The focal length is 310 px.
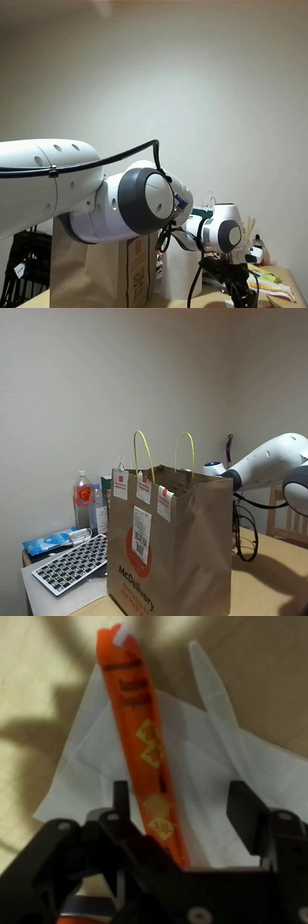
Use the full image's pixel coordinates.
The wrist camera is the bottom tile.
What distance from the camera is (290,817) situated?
0.130 metres

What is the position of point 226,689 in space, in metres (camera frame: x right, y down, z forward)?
(0.034, -0.039, 0.154)

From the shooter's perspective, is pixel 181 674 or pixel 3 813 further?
pixel 3 813

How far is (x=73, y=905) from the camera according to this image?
0.219 metres

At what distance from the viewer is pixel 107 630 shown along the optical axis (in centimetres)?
13.8

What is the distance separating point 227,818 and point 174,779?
0.117ft

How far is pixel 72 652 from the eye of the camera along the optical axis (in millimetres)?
142

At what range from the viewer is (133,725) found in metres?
0.150

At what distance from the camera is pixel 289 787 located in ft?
0.602

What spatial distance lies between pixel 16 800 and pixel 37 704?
6.5 cm

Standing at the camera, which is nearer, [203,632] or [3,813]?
[203,632]

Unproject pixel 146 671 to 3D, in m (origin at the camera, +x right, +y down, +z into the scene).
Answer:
(-0.004, -0.045, 0.144)

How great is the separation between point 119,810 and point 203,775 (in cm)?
6.3

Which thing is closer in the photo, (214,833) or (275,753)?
(275,753)

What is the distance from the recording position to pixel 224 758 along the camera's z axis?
172mm

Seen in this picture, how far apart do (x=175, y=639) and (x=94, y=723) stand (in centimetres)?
5.6

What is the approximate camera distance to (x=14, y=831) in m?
0.196
